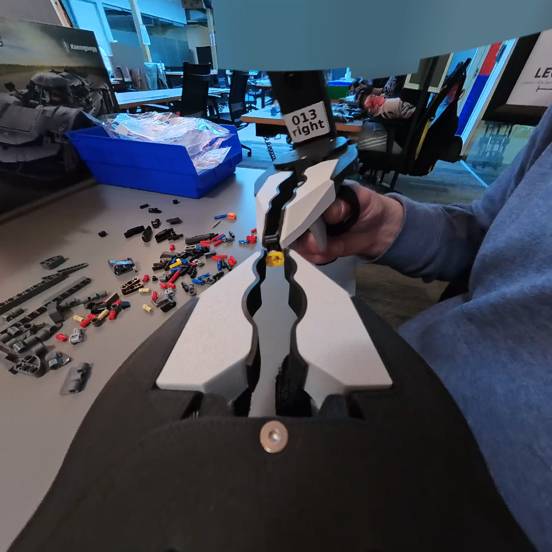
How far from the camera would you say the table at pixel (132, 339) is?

23.1 cm

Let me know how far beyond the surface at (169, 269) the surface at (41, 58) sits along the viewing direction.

11.8 cm

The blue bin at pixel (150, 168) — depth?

45.8 cm

